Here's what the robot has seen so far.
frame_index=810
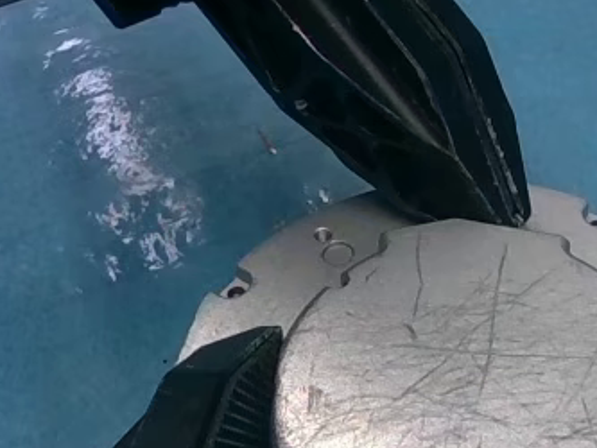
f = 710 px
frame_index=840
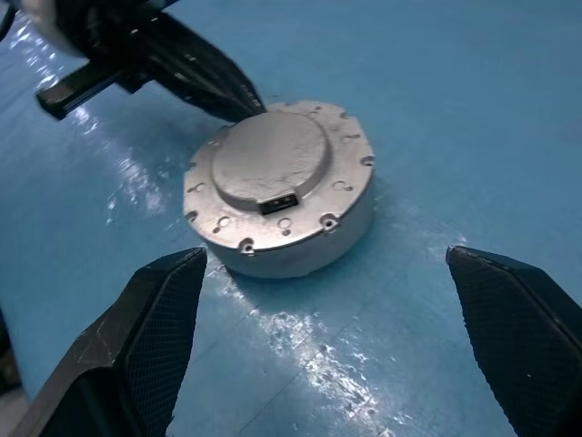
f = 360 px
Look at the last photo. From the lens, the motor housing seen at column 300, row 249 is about 6.3 inches away.
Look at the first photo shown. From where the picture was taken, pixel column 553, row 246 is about 4.1 inches away.
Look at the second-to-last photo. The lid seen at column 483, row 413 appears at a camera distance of 3.4 inches.
